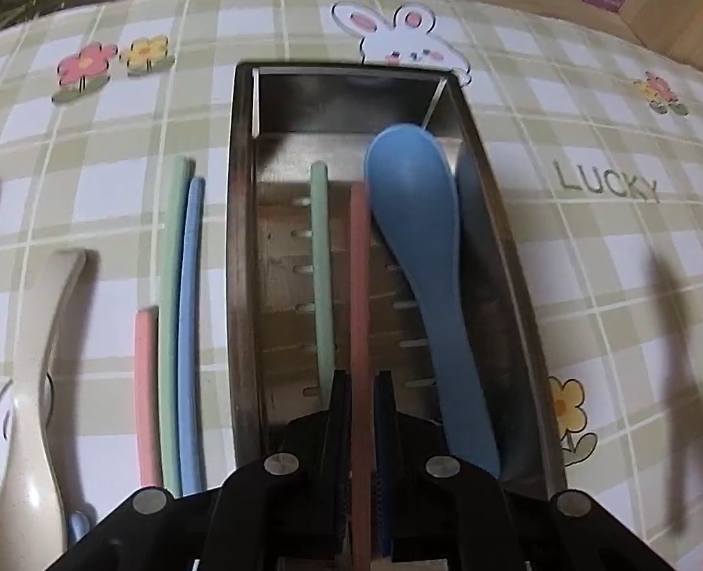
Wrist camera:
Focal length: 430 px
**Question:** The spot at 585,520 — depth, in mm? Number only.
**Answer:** 61

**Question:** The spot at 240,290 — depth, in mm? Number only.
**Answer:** 121

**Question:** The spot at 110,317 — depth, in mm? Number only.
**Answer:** 150

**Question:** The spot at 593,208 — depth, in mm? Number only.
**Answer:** 210

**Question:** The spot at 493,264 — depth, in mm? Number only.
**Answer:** 144

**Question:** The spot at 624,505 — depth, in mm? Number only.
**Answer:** 149

